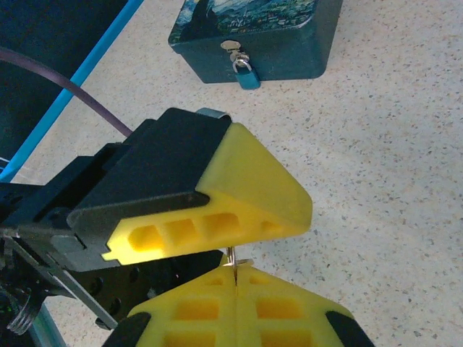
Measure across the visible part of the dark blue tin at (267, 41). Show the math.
Physical size: about 18.3 cm
Opposite edges: (168, 41), (331, 41)
Size in pixels = 331 - 168 = 163 px
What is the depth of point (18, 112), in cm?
55.6
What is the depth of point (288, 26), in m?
0.255
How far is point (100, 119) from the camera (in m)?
0.467
